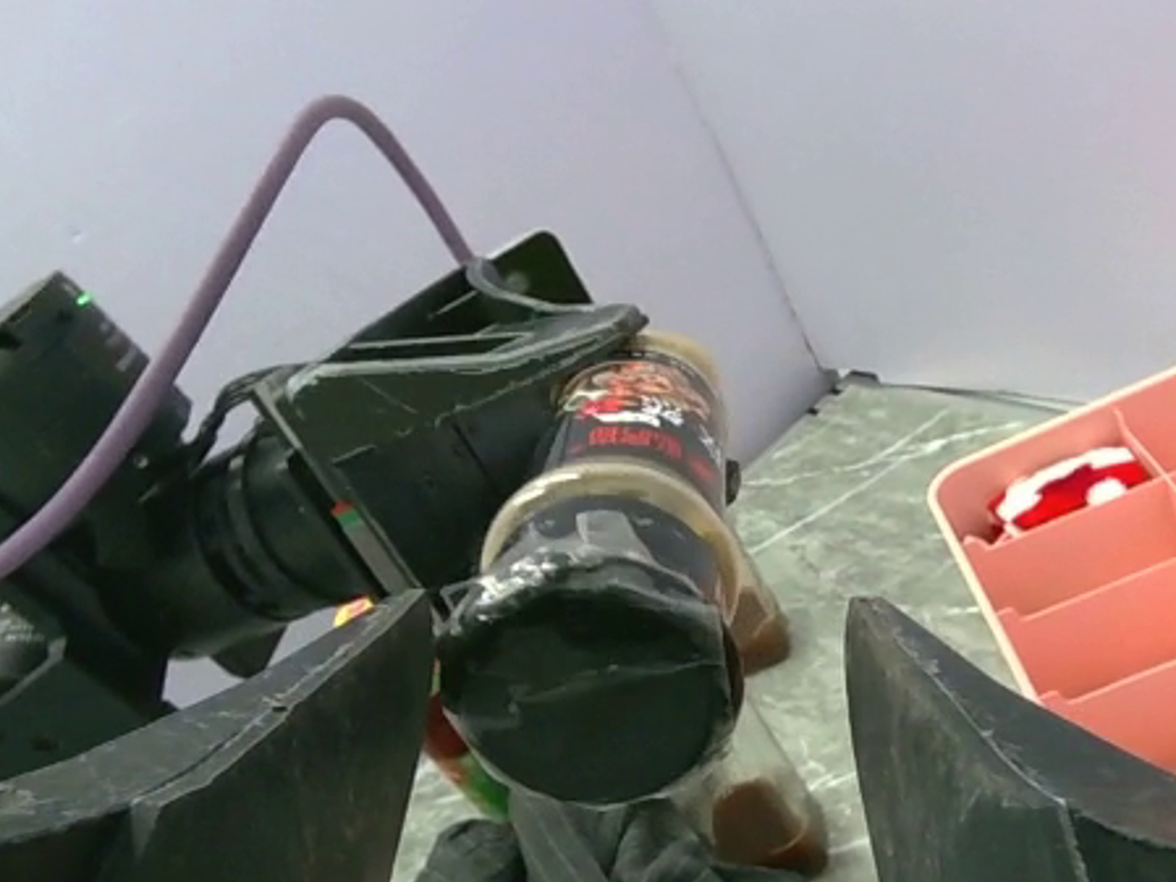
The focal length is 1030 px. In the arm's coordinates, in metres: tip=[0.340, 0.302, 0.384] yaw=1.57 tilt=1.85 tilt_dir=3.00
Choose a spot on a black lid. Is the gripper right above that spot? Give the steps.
Black lid: pixel (593, 671)
Going straight down, the gripper lands at: (632, 621)
Gap right in the image ~ -0.002 m
Gap up in the image ~ -0.015 m
Image right, in the arm's axes = (cos(yaw), sin(yaw)) = (cos(1.57), sin(1.57)) = (0.001, 1.000)
Image up, in the arm's axes = (-sin(yaw), cos(yaw)) = (-1.000, 0.001)
Move = gap right * image right + gap up * image up = -0.002 * (0.001, 1.000) + (-0.015) * (-1.000, 0.001) = (0.015, -0.002) m
New position = tip + move = (0.340, 0.302) + (0.015, -0.002) = (0.355, 0.300) m
Length of the move = sqrt(0.015**2 + (-0.002)**2) = 0.015 m
Lined up (within 0.02 m)? 0.015 < 0.02, so yes
